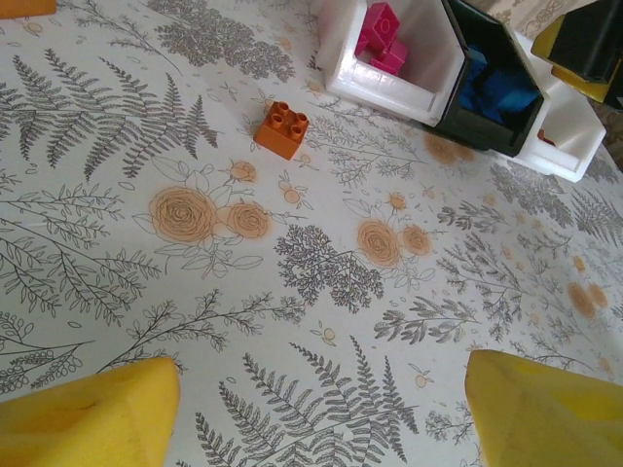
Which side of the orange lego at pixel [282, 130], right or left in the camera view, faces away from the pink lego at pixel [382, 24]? Left
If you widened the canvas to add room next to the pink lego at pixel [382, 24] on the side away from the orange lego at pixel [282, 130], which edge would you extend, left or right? Right
